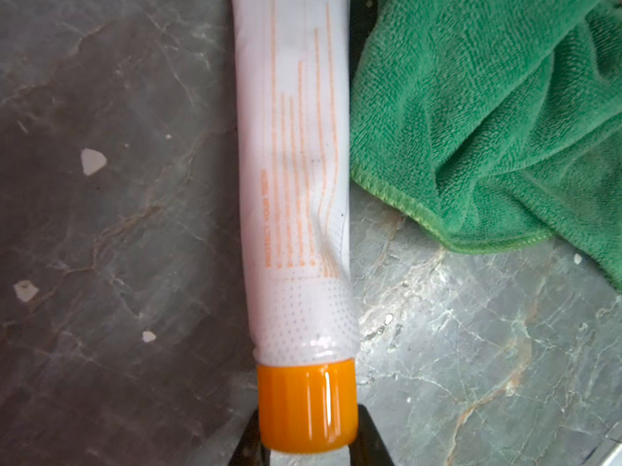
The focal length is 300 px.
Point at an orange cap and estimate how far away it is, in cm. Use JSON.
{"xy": [307, 397], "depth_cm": 7.6}
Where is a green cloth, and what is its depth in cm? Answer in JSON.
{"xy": [532, 99], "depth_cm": 11.7}
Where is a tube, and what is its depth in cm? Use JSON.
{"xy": [289, 21], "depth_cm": 9.9}
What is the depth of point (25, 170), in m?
0.105
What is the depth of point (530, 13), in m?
0.105
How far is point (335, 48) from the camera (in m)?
0.101
